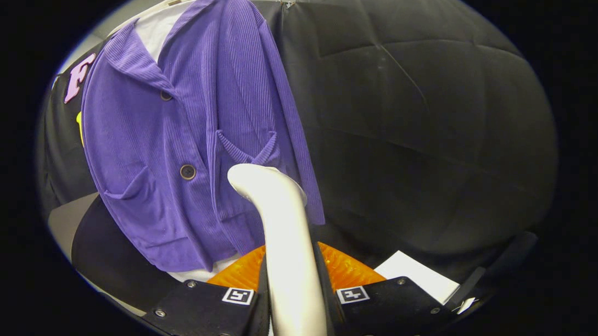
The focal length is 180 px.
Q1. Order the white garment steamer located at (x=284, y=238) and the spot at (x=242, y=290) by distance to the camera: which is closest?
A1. spot at (x=242, y=290)

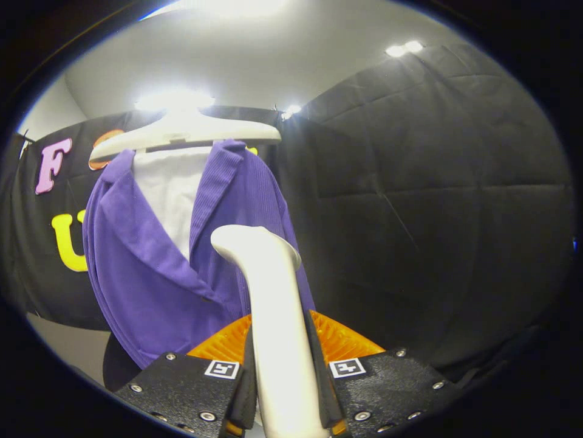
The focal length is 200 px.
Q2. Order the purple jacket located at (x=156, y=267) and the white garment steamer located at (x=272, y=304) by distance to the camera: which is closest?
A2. white garment steamer

